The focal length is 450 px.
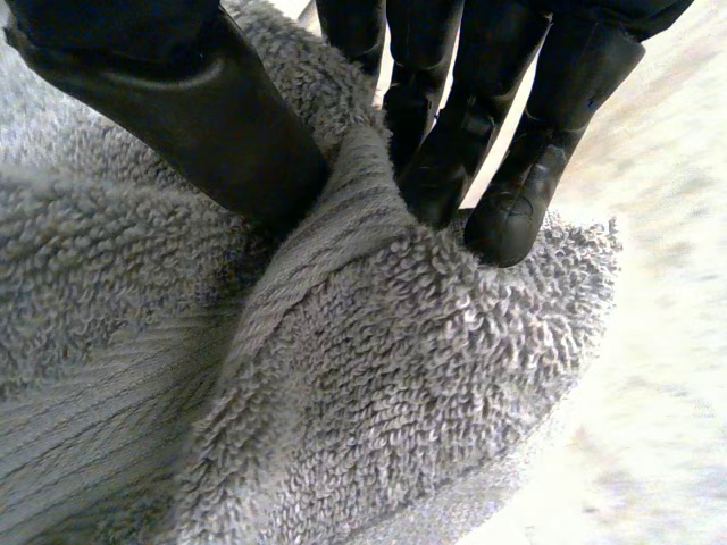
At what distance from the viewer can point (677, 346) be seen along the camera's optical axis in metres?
0.55

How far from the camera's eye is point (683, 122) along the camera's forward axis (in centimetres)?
55.8

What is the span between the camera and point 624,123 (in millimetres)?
594

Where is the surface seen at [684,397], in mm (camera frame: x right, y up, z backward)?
(399, -159, -544)

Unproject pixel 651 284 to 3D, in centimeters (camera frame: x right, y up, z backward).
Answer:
(37.4, -2.0, -56.8)

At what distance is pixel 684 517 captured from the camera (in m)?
0.54

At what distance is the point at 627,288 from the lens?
58.3cm

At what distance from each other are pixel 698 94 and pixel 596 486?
51.8 centimetres

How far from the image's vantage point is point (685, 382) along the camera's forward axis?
1.786ft

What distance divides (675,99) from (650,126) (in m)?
0.04

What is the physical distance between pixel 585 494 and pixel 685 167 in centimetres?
44.5

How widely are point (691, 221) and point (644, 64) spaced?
0.22 m

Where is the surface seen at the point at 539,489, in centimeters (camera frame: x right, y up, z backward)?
(25.4, -31.3, -62.7)

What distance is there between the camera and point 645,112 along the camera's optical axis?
58.0 centimetres

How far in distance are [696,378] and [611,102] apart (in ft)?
1.22

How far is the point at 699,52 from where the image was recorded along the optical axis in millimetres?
552

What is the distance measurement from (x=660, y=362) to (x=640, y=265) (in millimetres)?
126

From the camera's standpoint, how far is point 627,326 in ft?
1.90
